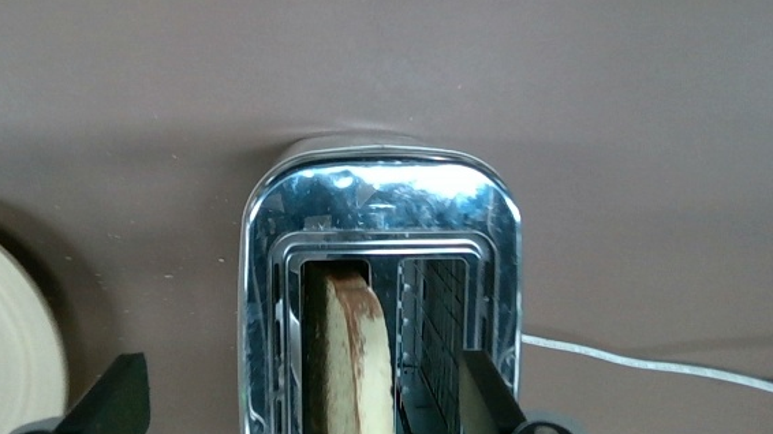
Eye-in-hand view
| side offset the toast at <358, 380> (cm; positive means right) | 2 |
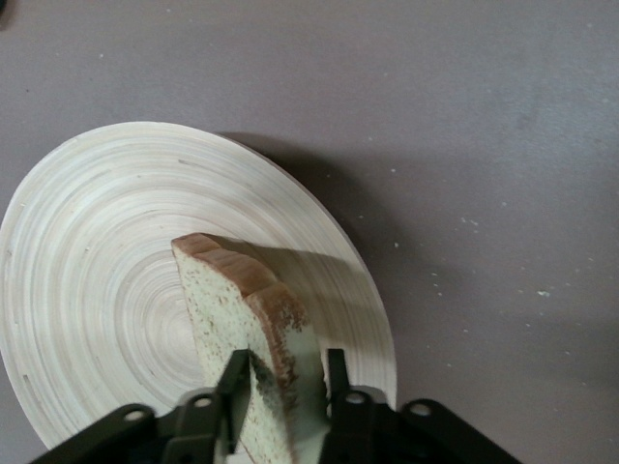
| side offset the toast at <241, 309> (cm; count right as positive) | -2 |
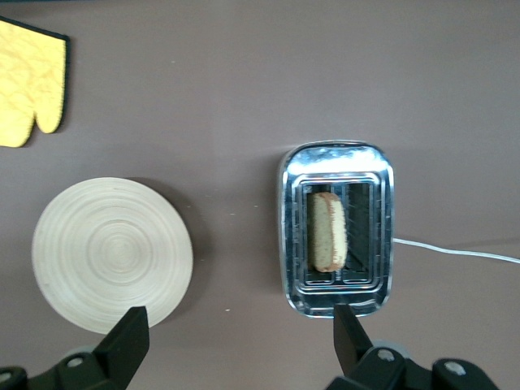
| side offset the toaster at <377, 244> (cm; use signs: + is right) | 17 |
